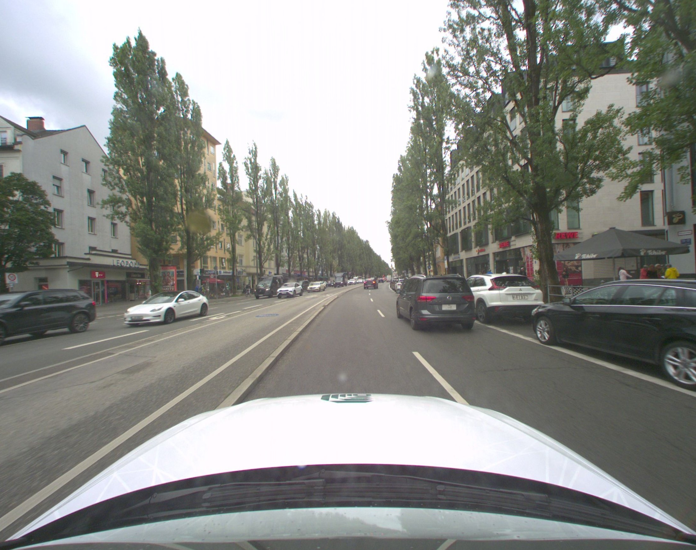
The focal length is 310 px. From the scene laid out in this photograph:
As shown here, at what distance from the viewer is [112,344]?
8.57 meters

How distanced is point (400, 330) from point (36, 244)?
36830mm

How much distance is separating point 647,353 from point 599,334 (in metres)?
0.88

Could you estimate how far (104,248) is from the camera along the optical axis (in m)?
36.5

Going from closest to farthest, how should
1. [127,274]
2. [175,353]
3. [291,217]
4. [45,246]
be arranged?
1. [175,353]
2. [45,246]
3. [127,274]
4. [291,217]

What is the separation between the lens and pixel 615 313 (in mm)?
5252

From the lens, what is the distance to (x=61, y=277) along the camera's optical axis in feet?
89.3

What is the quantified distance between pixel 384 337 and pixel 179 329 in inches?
305

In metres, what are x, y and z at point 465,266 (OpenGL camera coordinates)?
(17.90, 1.23, -47.34)

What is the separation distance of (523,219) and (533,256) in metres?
2.14

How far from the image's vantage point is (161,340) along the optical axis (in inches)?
318

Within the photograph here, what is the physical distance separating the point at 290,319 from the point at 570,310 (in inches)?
325

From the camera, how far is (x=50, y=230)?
2604cm

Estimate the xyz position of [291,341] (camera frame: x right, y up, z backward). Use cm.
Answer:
(-135, -156, -724)

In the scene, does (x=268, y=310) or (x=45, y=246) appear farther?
(x=45, y=246)

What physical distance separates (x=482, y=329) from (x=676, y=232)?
14880 millimetres

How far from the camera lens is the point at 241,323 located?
11.0 metres

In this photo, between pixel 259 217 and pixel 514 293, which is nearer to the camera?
pixel 514 293

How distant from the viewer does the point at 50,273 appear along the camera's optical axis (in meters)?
26.7

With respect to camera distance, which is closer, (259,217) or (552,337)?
(552,337)

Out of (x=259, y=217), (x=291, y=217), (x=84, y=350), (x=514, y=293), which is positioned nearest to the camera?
(x=84, y=350)

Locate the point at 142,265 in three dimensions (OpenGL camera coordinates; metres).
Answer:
(-29.22, 1.34, -43.08)

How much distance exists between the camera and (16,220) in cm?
2215
